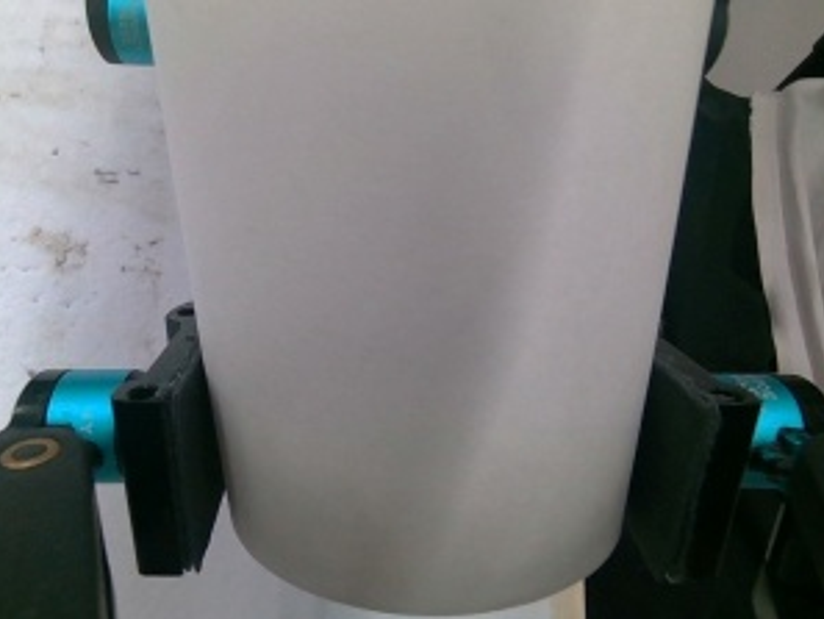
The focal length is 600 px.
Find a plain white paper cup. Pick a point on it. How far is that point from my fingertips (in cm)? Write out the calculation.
Where the fingertips would meet: pixel (407, 366), depth ≈ 11.2 cm
Plain white paper cup: pixel (417, 292), depth ≈ 6.2 cm
Ahead = object depth - fingertip depth = 6.2 - 11.2 = -5.0 cm
Right of the fingertips ≈ -0.4 cm
Down from the fingertips ≈ -1.1 cm
Straight-line distance = sqrt(ahead^2 + right^2 + down^2) = sqrt((-5.0)^2 + (-0.4)^2 + (-1.1)^2) = 5.1 cm
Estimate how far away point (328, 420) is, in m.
0.070
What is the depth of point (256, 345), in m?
0.070
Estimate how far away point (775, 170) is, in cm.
35.3
